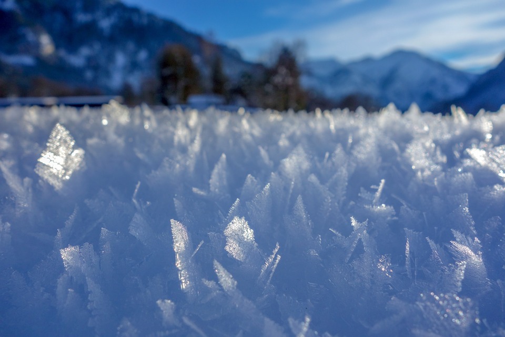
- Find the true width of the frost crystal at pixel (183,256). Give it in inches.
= 0.2
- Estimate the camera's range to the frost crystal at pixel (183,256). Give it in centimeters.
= 9.9
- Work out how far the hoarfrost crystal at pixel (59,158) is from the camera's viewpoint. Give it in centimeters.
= 11.2
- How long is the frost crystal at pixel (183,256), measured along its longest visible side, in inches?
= 0.8
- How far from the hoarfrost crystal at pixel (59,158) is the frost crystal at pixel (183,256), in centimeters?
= 5.0
